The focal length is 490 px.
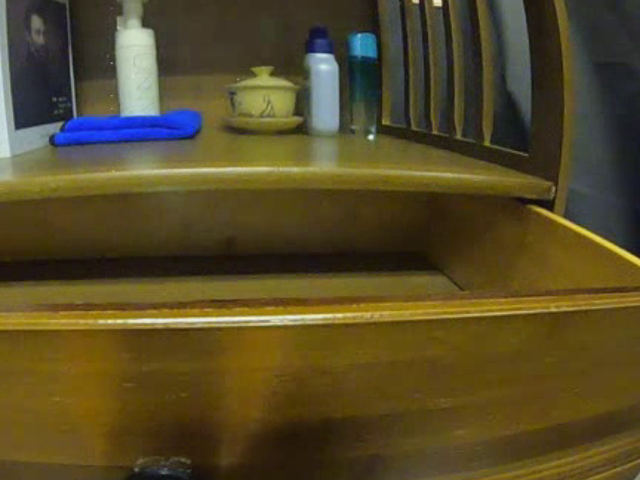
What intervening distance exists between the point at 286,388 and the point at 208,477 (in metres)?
0.04

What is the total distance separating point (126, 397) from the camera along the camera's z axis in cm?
10.9

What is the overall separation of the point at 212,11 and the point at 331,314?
582mm

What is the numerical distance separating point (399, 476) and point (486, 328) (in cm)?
6.1

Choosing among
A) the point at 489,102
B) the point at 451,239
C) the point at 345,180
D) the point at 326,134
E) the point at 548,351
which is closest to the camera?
the point at 548,351

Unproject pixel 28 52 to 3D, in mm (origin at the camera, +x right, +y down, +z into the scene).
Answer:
(-258, -225, 381)

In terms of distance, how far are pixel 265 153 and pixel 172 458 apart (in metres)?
0.28

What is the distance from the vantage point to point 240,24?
0.57m

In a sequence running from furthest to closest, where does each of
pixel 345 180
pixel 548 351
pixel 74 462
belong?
pixel 345 180 > pixel 548 351 > pixel 74 462

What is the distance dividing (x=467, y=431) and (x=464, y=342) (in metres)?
0.04

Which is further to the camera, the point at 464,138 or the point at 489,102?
the point at 464,138

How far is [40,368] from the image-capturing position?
0.10m

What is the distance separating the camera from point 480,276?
390 millimetres

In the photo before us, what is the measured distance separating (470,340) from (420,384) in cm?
2.0

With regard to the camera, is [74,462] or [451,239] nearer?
[74,462]

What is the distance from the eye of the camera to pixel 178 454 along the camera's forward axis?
0.388 feet

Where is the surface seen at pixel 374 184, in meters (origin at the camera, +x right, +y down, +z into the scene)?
(0.034, -0.039, 0.296)

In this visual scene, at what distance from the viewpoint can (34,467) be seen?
0.11 m

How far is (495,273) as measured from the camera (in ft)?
1.20

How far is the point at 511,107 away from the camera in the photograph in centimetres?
40.5

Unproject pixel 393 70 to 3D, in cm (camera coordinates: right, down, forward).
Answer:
(10.7, -24.4, 57.9)

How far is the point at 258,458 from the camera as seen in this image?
125 mm

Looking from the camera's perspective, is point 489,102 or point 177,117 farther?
point 177,117
